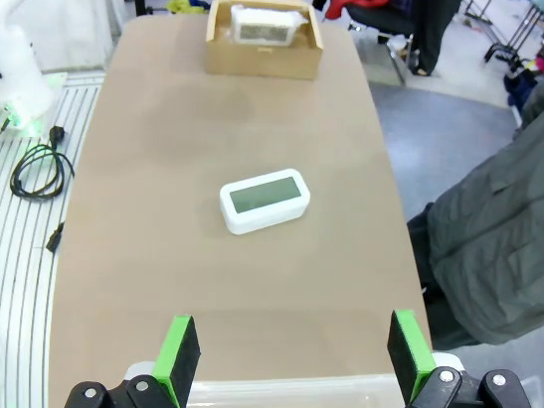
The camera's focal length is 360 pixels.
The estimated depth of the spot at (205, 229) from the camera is 22.4 inches.
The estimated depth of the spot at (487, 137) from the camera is 84.1 inches.
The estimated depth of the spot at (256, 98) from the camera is 28.6 inches.
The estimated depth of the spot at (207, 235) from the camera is 22.2 inches.
